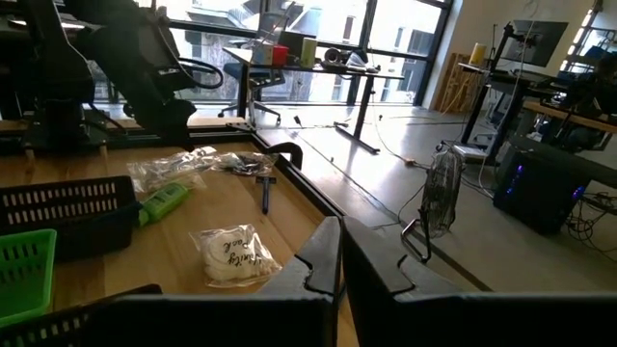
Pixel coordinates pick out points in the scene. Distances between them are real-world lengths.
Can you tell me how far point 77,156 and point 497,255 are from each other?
2.247 metres

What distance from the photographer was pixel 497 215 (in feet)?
8.292

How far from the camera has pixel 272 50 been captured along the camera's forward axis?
2.239m

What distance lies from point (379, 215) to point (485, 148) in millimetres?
2159

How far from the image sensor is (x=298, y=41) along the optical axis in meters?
2.432

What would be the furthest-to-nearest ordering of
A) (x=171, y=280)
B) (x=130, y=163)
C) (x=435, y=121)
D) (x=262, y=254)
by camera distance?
(x=435, y=121), (x=130, y=163), (x=262, y=254), (x=171, y=280)

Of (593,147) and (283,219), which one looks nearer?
(283,219)

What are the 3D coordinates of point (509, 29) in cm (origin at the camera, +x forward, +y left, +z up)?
(287.4, -181.7, 134.0)

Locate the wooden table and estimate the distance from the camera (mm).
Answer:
(289, 231), 479 mm

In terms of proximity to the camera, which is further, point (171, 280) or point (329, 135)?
point (329, 135)

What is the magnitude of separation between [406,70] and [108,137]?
4.951 meters

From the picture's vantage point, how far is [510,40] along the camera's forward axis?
9.889 feet

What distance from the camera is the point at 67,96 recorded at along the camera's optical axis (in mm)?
546

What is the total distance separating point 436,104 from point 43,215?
5.531 meters

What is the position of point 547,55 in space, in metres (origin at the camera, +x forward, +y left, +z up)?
(2.686, -2.027, 1.025)

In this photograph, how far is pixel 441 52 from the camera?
4.921 metres

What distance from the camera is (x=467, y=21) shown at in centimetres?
467.9

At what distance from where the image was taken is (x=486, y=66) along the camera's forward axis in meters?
3.194
